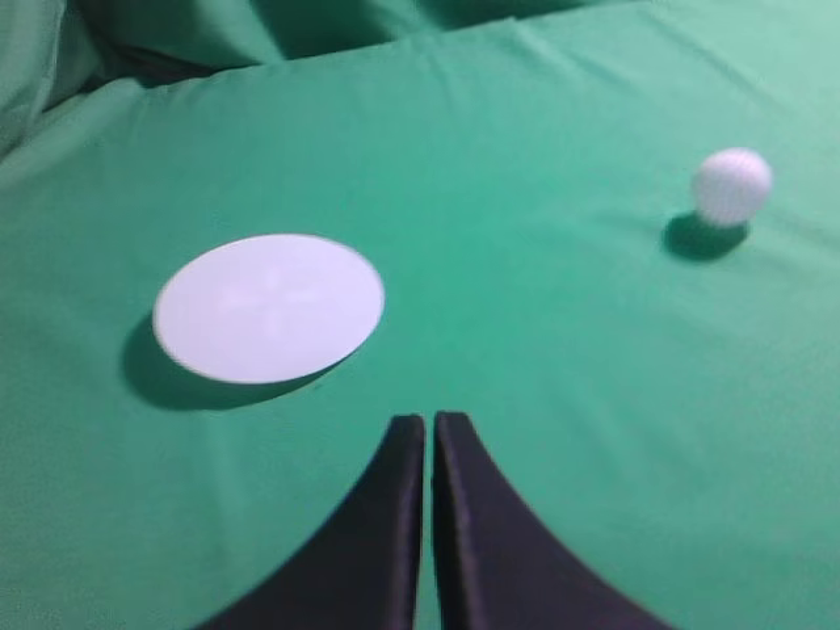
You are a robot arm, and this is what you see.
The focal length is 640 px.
[INFO] the ball at [733, 183] approach-axis distance ahead of gripper: 0.244 metres
[INFO] the white round plate at [267, 309] separation from fingertips: 0.242 metres
[INFO] the ball at [733, 183] offset above or below gripper aim (wrist camera): up 0.003 metres
[INFO] the ball at [733, 183] horizontal side vs hand: right
